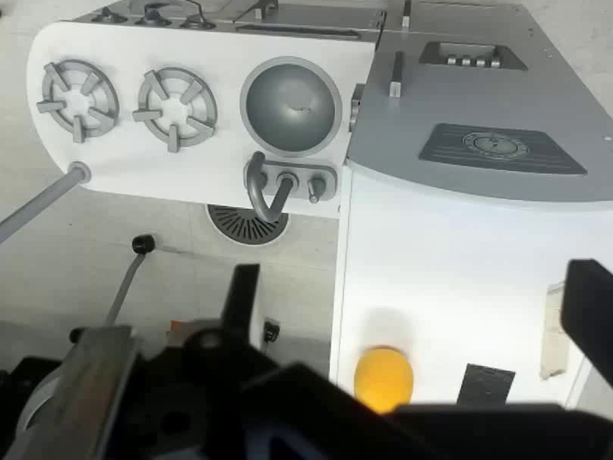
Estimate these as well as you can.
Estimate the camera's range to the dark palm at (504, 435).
The dark palm at (504, 435) lies at roughly 90 mm from the camera.

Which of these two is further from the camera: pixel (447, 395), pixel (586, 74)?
Of pixel (447, 395) and pixel (586, 74), the camera is farther from pixel (586, 74).

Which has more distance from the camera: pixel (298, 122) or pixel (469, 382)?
Comparing pixel (469, 382) with pixel (298, 122), the object at greater depth is pixel (298, 122).

